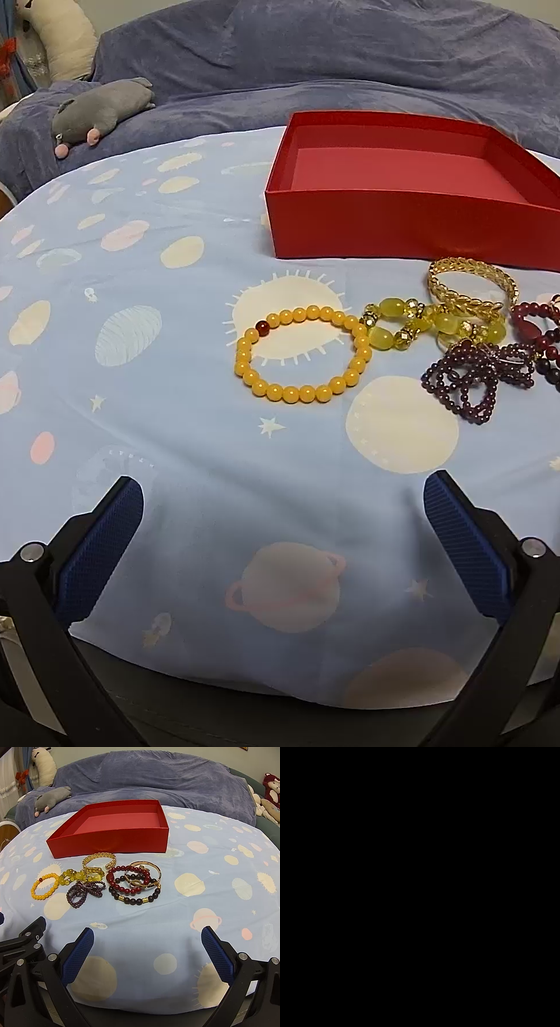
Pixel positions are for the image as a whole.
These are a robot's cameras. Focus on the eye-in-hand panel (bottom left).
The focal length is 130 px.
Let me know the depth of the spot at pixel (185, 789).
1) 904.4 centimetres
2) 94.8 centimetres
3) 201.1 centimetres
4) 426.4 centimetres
2) 94.8 centimetres
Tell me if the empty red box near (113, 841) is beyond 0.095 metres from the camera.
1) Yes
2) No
1) Yes
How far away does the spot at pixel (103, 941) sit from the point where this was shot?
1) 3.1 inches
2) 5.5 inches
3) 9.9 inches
2) 5.5 inches
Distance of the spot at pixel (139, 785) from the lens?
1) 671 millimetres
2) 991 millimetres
2) 991 millimetres
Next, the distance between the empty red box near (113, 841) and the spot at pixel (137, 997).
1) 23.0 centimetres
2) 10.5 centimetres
1) 23.0 centimetres
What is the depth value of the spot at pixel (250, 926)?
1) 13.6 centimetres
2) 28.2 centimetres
1) 13.6 centimetres
